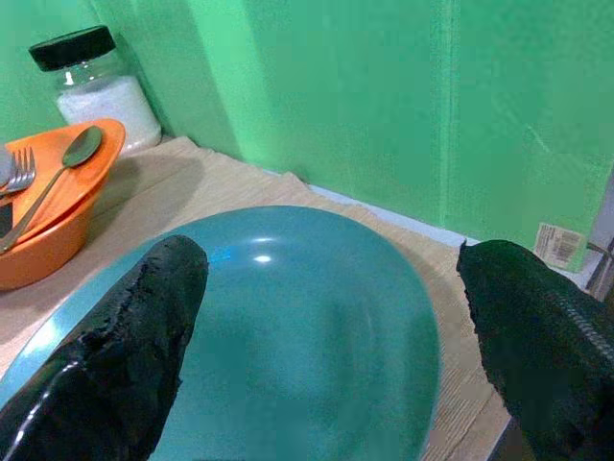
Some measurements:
**What's the distance from my viewpoint to pixel (46, 26)?**
~472 mm.

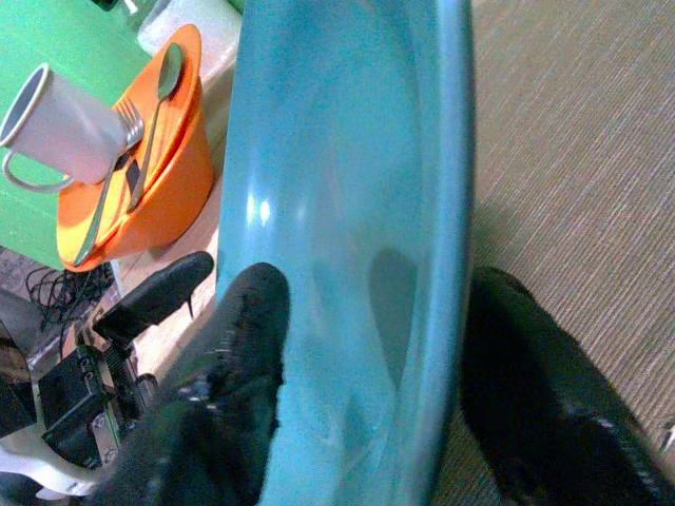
**What's the distance from my viewpoint to pixel (185, 203)?**
~318 mm.

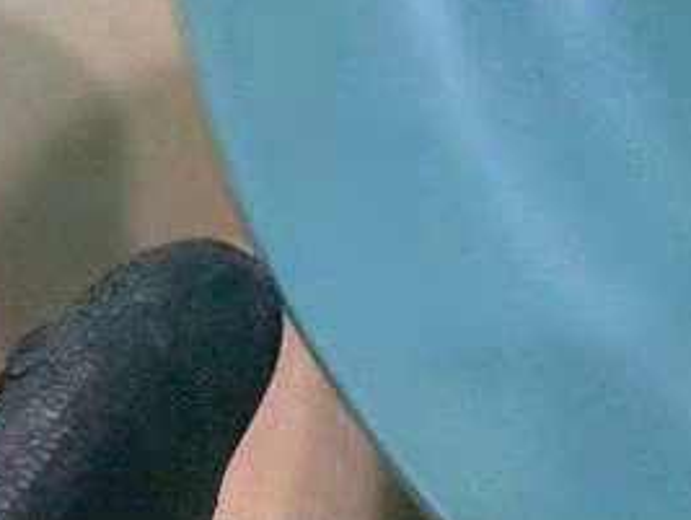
**What's the distance from my viewpoint to pixel (656, 425)?**
~103 mm.

